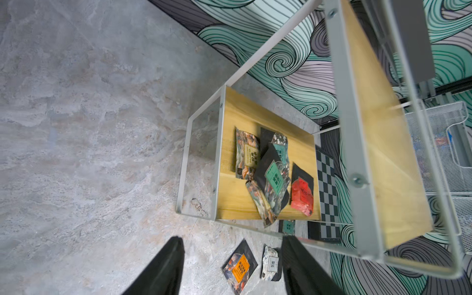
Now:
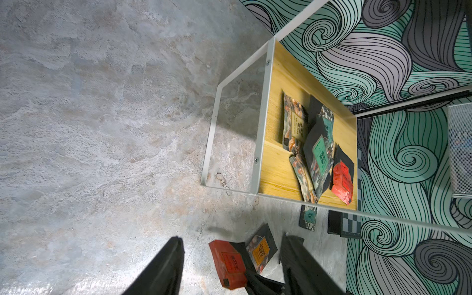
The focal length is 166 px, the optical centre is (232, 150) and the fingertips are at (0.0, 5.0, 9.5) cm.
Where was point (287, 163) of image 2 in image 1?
[243, 189]
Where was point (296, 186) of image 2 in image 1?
[254, 208]
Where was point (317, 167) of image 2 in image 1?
[271, 188]
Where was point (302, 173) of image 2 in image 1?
[258, 196]
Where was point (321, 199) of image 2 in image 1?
[281, 215]
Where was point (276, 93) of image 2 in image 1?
[230, 130]
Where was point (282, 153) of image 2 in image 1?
[238, 180]
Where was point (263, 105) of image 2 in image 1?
[218, 143]
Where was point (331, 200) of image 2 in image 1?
[292, 214]
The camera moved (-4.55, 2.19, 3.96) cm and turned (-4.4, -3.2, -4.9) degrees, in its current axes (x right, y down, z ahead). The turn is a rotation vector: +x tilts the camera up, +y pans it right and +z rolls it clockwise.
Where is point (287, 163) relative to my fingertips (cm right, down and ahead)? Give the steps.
Match in image 1: (243, 189)
Lens distortion: small
Corrected for the turn = (243, 189) rotated by (4.4, 3.2, 4.9) degrees = (249, 177)
Disparity in x = 249 - 287 = -38 px
Pixels from centre = 249 - 232 = 17 px
Depth = (focal length * move right - pixels from centre * move ahead) / disparity = (166 * (-4.55) - 17 * 3.96) / (-38) = (-755.3 - 67.32) / (-38) = -822.62 / (-38) = 21.6 cm
Right of the camera = (x - centre x) * depth / focal length = (287 - 232) * 21.6 / 166 = 7.2 cm
Down from the camera = (y - centre y) * depth / focal length = (163 - 150) * 21.6 / 166 = 1.7 cm
Offset = (right, down, depth) - fingertips = (7.2, 1.7, 21.6) - (0.0, 5.0, 9.5) = (7.2, -3.3, 12.1) cm
Between the fingers? no
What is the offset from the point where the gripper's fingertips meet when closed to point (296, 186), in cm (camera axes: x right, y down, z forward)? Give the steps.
Match in image 1: (254, 208)
Lens distortion: small
Corrected for the turn = (254, 208) rotated by (4.4, 3.2, 4.9) degrees = (258, 196)
Disparity in x = 258 - 296 = -38 px
Pixels from centre = 258 - 232 = 26 px
Depth = (focal length * move right - pixels from centre * move ahead) / disparity = (166 * (-4.55) - 26 * 3.96) / (-38) = (-755.3 - 102.96) / (-38) = -858.26 / (-38) = 22.6 cm
Right of the camera ≈ 8.7 cm
Down from the camera ≈ 4.7 cm
Offset = (right, down, depth) - fingertips = (8.7, 4.7, 22.6) - (0.0, 5.0, 9.5) = (8.7, -0.3, 13.1) cm
Between the fingers? no
